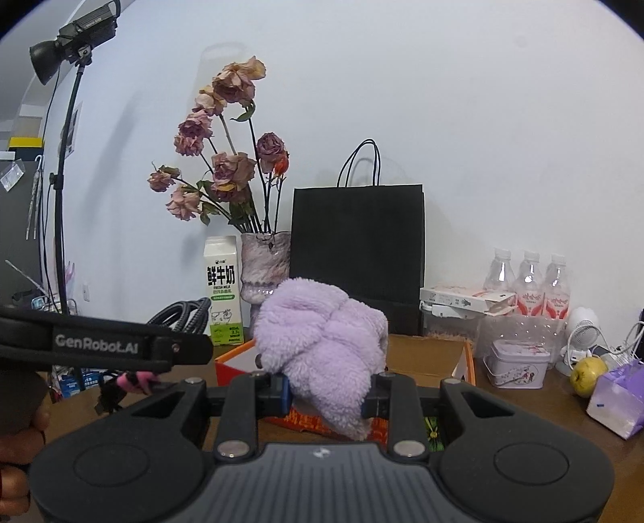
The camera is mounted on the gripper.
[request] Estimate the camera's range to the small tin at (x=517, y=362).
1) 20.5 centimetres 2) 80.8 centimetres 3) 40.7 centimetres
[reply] 3
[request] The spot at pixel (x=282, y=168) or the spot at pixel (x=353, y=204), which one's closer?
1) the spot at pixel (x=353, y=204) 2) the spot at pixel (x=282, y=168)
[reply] 2
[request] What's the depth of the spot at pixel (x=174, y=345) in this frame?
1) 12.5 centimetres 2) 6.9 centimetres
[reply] 1
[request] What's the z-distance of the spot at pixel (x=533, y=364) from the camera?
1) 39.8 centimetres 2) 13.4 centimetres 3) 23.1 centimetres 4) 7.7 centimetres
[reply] 1
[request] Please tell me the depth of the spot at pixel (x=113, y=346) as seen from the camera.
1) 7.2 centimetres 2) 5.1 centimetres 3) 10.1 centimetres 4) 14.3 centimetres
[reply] 3
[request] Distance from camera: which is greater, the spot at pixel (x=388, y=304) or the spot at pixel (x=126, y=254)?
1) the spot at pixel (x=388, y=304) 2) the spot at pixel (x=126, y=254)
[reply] 2
